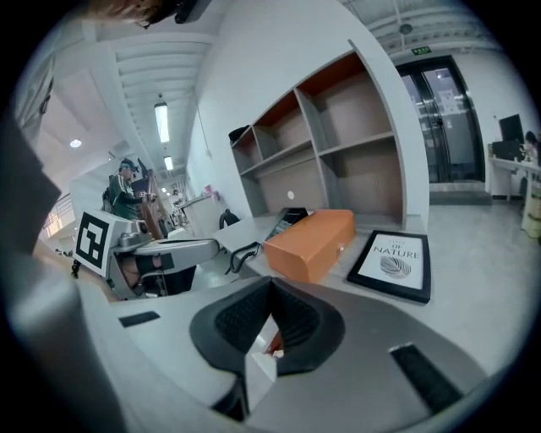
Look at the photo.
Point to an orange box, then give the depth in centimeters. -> (x=308, y=242), 27.5 cm
